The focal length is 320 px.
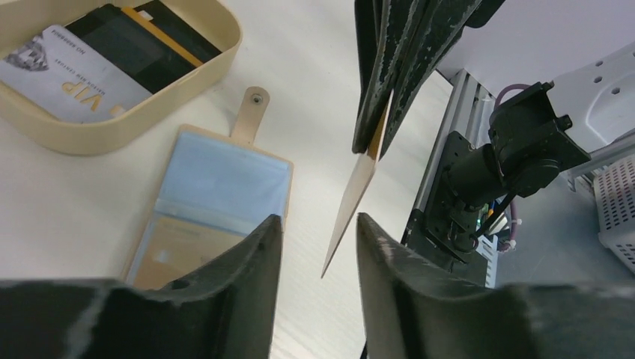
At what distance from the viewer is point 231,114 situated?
0.299m

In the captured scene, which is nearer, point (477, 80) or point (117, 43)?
point (117, 43)

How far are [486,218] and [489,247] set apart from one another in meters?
0.037

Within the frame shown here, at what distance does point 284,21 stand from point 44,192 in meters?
0.315

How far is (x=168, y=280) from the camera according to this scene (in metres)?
0.205

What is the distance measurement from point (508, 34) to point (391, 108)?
1.854ft

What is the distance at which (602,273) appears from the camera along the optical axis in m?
0.512

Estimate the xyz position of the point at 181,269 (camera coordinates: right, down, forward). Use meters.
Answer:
(-0.093, 0.058, 0.211)

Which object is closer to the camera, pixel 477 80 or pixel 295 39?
pixel 295 39

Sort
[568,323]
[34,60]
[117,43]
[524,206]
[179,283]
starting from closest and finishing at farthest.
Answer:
[568,323] < [179,283] < [34,60] < [117,43] < [524,206]

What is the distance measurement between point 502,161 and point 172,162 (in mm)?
301

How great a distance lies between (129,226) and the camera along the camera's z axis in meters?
0.216

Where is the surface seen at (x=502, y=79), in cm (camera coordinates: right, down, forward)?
(33.4, -18.8, 59.9)

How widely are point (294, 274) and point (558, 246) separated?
441 mm

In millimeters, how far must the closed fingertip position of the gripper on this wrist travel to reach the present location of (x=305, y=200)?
148

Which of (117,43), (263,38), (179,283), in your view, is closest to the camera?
(179,283)

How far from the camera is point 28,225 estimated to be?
0.624ft

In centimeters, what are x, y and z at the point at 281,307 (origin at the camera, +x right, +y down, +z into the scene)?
(-3.0, 9.5, 24.2)

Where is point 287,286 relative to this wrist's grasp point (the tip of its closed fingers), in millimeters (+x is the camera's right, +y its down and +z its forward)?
(-26, 64, 102)

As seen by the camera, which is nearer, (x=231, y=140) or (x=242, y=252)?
(x=242, y=252)

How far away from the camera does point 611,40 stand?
493 mm

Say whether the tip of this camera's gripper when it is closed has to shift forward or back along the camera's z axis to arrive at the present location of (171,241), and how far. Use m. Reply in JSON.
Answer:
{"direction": "forward", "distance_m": 0.068}

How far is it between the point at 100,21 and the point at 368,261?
28.7cm

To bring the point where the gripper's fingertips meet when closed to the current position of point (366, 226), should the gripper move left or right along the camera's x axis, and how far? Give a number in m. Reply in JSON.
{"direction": "right", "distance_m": 0.018}

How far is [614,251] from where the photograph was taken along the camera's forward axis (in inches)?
21.51

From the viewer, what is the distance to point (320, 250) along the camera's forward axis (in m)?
0.281

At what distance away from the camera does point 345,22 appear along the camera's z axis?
474mm
